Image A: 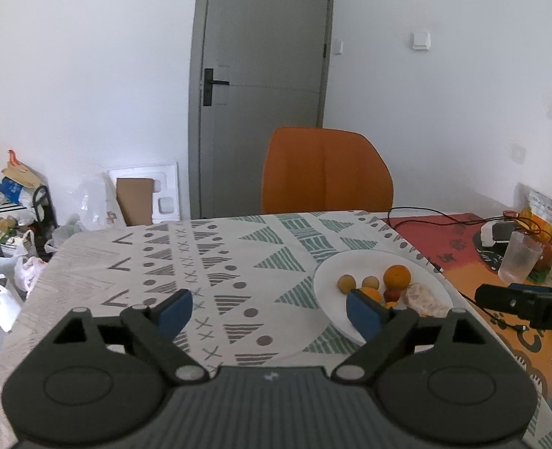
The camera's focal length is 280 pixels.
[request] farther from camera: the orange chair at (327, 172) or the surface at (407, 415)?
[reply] orange chair at (327, 172)
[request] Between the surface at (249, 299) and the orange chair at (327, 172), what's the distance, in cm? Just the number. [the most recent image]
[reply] 63.0
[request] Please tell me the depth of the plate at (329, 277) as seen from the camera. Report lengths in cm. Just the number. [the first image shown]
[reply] 37.2
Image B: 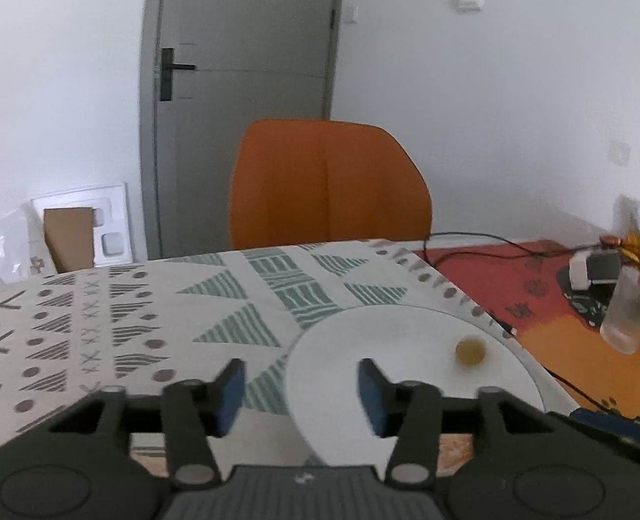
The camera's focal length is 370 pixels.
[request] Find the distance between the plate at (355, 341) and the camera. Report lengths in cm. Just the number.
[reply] 30.9
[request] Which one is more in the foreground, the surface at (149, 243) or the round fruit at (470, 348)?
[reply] round fruit at (470, 348)
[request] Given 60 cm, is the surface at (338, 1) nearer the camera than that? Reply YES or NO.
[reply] NO
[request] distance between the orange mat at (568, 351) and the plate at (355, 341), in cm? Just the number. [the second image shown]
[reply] 28.6
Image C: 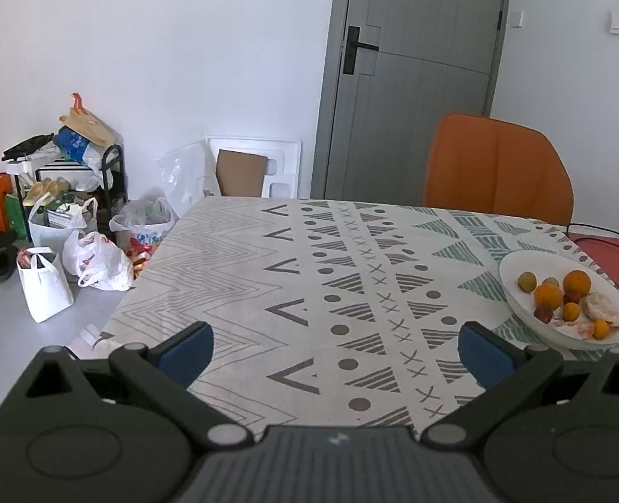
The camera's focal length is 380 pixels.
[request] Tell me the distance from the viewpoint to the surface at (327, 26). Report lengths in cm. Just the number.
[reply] 149.1
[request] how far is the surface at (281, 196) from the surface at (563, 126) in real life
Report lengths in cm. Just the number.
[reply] 134.1
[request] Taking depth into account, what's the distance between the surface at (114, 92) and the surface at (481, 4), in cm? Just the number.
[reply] 189.2
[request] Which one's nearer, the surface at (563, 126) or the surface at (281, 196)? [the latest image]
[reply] surface at (563, 126)
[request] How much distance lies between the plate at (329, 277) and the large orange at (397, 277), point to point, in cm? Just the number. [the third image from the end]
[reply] 10.2
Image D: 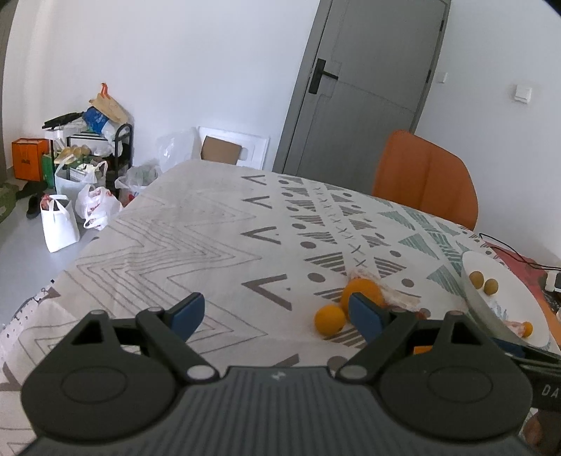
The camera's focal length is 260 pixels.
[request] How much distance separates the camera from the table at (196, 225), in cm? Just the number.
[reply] 27.9
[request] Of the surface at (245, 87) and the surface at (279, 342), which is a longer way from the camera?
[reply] surface at (245, 87)
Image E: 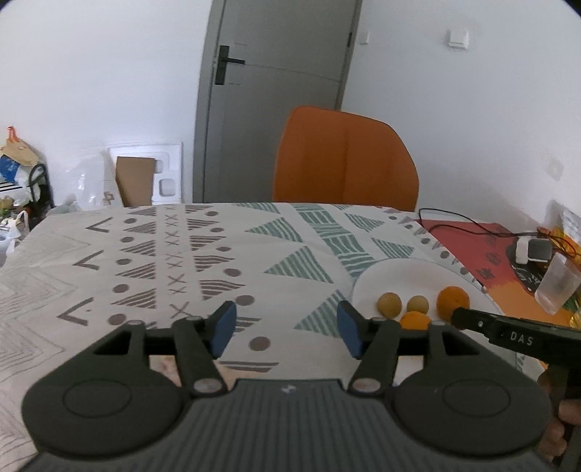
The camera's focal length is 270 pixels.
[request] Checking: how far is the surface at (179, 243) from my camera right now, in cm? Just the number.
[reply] 32.0
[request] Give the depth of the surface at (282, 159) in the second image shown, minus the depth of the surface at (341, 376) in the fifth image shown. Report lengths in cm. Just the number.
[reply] 50.8
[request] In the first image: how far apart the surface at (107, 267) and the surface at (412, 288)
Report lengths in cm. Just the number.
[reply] 47.1
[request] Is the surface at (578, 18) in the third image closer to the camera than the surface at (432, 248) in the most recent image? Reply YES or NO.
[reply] NO
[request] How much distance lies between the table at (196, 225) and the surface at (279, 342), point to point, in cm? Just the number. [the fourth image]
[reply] 16.0
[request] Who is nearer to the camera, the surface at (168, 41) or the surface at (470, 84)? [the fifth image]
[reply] surface at (470, 84)
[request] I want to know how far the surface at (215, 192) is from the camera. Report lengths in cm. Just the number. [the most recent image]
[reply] 162.7
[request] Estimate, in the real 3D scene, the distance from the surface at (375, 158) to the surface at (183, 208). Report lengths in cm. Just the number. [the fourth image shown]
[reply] 164.9
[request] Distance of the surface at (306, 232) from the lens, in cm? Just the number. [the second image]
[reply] 76.3
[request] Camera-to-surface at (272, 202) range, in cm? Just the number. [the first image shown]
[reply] 75.2
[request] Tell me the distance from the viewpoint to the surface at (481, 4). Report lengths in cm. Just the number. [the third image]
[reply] 142.1
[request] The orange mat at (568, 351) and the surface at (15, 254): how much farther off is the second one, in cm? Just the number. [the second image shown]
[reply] 72.1
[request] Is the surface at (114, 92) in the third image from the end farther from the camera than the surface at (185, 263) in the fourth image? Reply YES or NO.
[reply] YES
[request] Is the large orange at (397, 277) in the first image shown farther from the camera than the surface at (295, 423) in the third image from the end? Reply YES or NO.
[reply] YES
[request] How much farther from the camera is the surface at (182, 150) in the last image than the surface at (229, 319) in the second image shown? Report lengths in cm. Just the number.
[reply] 107.0
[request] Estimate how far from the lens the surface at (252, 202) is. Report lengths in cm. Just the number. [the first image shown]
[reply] 186.0
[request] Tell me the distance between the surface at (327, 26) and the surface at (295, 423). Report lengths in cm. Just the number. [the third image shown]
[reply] 168.5
